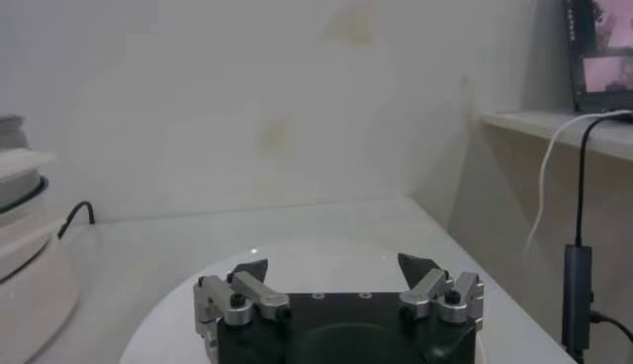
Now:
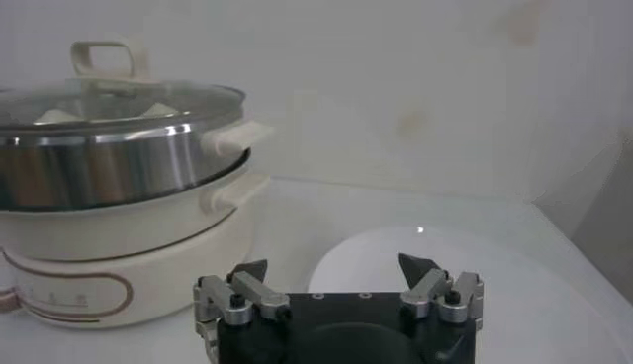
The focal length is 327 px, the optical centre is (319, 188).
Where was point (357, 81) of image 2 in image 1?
[205, 98]
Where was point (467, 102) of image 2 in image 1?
[322, 106]
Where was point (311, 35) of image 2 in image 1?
[141, 53]
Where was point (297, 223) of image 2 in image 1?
[149, 266]
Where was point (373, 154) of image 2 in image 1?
[240, 174]
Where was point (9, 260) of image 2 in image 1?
out of view
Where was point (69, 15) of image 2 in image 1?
out of view
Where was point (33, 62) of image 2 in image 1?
out of view
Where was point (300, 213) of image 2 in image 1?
[156, 253]
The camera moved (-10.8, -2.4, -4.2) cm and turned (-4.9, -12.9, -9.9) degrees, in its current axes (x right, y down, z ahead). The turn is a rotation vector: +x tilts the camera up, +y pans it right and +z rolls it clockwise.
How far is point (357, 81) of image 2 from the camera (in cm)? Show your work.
In image 1: (205, 98)
Lens distortion: small
Without the rotation = (205, 98) rotated by (4.9, 12.9, 9.9) degrees = (299, 60)
Shift in x = 299 − 357 = -58 px
Pixels from centre = 299 − 319 = -20 px
Depth = (focal length × move right − pixels from centre × move ahead) / shift = (327 × (-10.8) − (-20) × (-4.2)) / (-58) = (-3531.6 − 84) / (-58) = -3615.6 / (-58) = 62.3 cm
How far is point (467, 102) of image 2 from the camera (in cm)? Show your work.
In image 1: (322, 106)
Lens distortion: small
Without the rotation = (322, 106) rotated by (4.9, 12.9, 9.9) degrees = (415, 81)
Shift in x = 415 − 467 = -52 px
Pixels from centre = 415 − 319 = 96 px
Depth = (focal length × move right − pixels from centre × move ahead) / shift = (327 × (-10.8) − 96 × (-4.2)) / (-52) = (-3531.6 − (-403.2)) / (-52) = -3128.4 / (-52) = 60.2 cm
